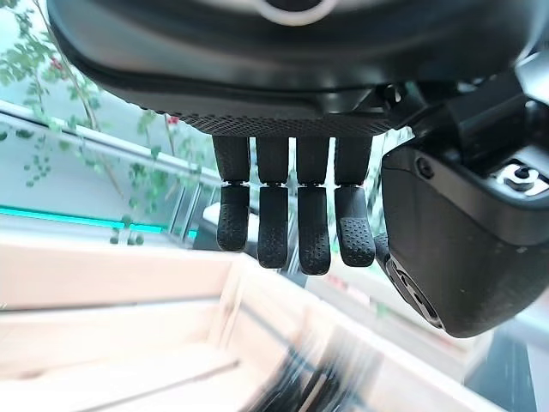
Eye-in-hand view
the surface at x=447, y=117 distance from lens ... 0.05 m.
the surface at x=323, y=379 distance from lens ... 0.30 m.
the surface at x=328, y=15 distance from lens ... 0.04 m.
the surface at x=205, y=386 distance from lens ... 0.30 m.
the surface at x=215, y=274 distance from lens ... 0.39 m.
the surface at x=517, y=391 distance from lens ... 0.48 m.
